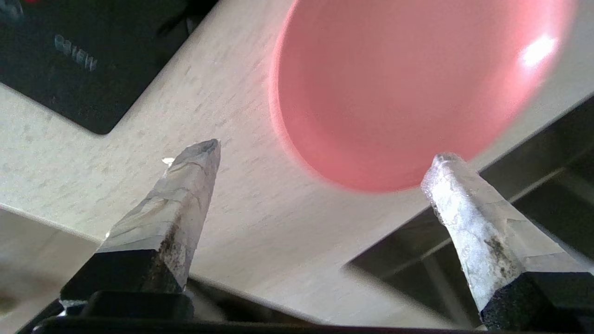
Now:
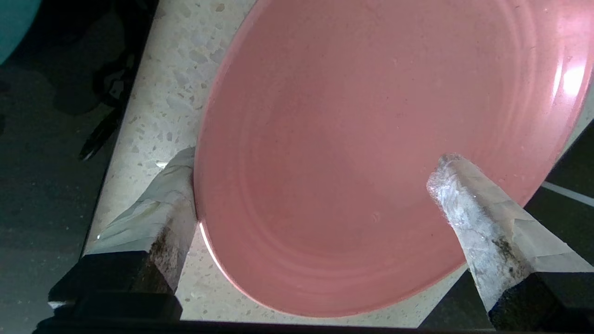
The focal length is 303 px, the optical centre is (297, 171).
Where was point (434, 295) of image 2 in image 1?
[380, 232]
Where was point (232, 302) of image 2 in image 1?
[242, 147]
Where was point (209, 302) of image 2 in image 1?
[228, 138]
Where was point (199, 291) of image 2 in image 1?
[226, 124]
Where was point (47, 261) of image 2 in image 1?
[151, 39]
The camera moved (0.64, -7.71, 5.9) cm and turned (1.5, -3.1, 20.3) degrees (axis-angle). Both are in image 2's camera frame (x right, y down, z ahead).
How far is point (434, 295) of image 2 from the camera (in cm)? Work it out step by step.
Same point in image 1: (380, 232)
Lens distortion: small
Corrected for the turn = (380, 232) rotated by (-1.5, 3.1, -20.3) degrees = (416, 205)
Shift in y = 205 - 295 = -90 px
Pixels from centre = 205 - 171 = 34 px
Depth = (focal length * move down - pixels from centre * move ahead) / shift = (303 * (-7.71) - 34 * 5.9) / (-90) = (-2336.13 - 200.6) / (-90) = -2536.73 / (-90) = 28.2 cm
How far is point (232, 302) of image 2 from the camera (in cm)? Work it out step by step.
Same point in image 1: (242, 147)
Lens distortion: small
Corrected for the turn = (242, 147) rotated by (-1.5, 3.1, -20.3) degrees = (255, 172)
Shift in y = 172 - 302 = -130 px
Pixels from centre = 172 - 171 = 1 px
Depth = (focal length * move down - pixels from centre * move ahead) / shift = (303 * (-7.71) - 1 * 5.9) / (-130) = (-2336.13 - 5.9) / (-130) = -2342.03 / (-130) = 18.0 cm
